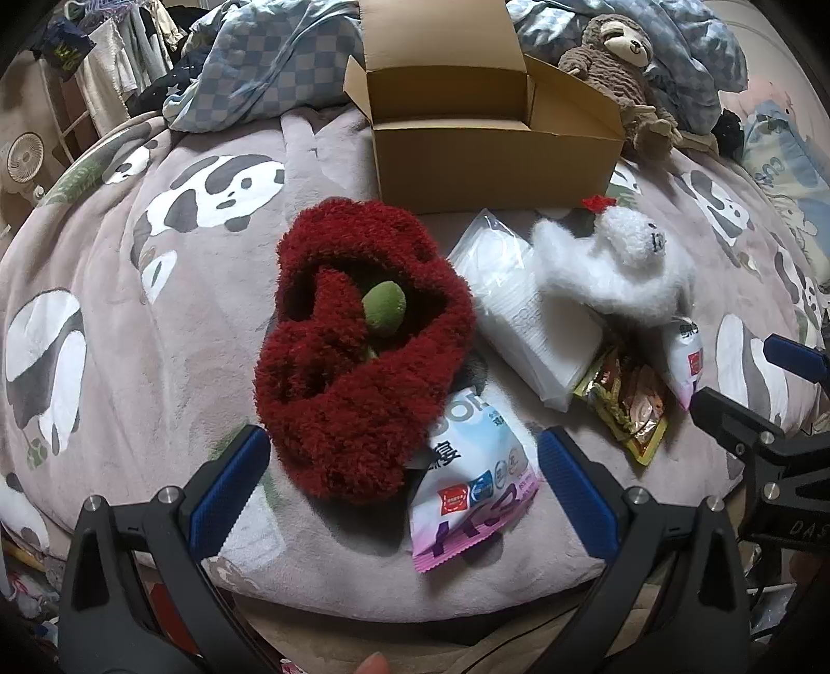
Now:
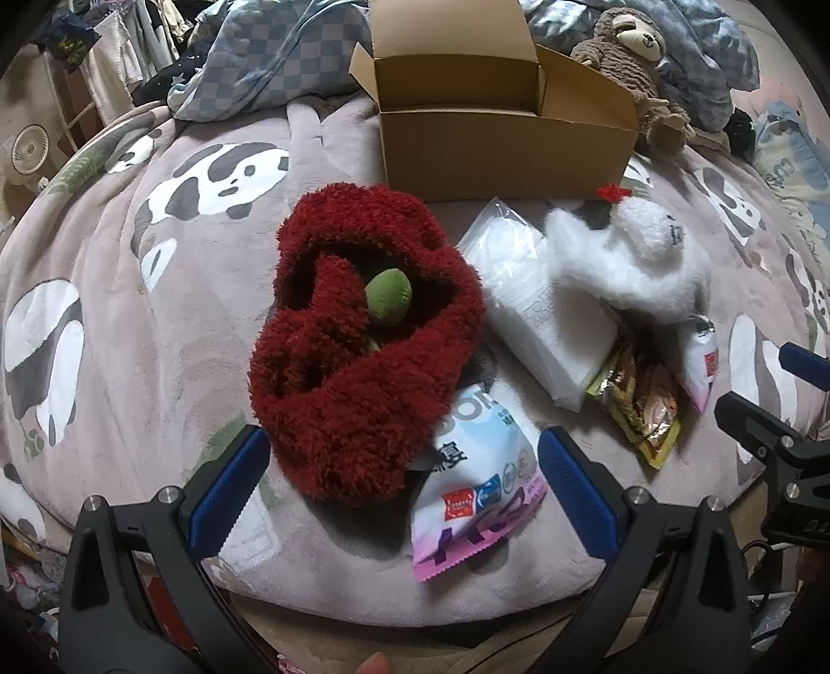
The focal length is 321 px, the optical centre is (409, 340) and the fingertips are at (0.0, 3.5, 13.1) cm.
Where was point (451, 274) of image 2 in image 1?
[442, 285]
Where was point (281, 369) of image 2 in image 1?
[286, 377]
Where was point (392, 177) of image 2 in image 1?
[384, 191]
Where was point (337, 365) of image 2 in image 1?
[339, 373]
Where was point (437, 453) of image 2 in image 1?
[433, 452]
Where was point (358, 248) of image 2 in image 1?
[356, 262]
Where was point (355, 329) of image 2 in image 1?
[354, 339]
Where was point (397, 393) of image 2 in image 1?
[395, 397]
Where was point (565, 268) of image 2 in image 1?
[551, 277]
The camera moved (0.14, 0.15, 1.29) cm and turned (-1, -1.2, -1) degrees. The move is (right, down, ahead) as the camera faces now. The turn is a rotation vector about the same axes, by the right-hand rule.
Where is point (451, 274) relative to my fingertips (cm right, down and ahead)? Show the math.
Match in image 1: (442, 285)
Lens distortion: small
With the camera's turn undone = (442, 285) rotated by (1, 1.2, 1) degrees = (450, 280)
Disparity in y = 280 - 274 = 6 px, too small to triangulate
Estimated depth ~ 17.3 cm
Right of the camera = (x - centre x) * depth / focal length = (451 - 409) * 17.3 / 321 = 2.3 cm
Down from the camera = (y - centre y) * depth / focal length = (274 - 340) * 17.3 / 321 = -3.6 cm
From the fingertips = (right, down, depth) - fingertips = (2.3, -3.6, 17.3) - (0.0, 3.5, 13.1) = (2.3, -7.1, 4.2) cm
Is that point where the fingertips would close? no
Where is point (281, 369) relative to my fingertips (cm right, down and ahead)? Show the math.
Match in image 1: (286, 377)
Lens distortion: small
With the camera's turn undone = (286, 377) rotated by (1, 1.2, 1) degrees = (293, 369)
Disparity in x = 293 - 281 = 12 px
Pixels from centre = 293 - 409 = -116 px
Depth = (focal length * move right - pixels from centre * move ahead) / disparity = (321 * 0.14 - (-116) * 1.29) / 12 = (44.94 - (-149.64)) / 12 = 194.58 / 12 = 16.2 cm
Right of the camera ~ -6.9 cm
Down from the camera ~ 1.6 cm
From the fingertips = (right, down, depth) - fingertips = (-6.9, 1.6, 16.2) - (0.0, 3.5, 13.1) = (-6.9, -1.9, 3.1) cm
Is that point where the fingertips would close? no
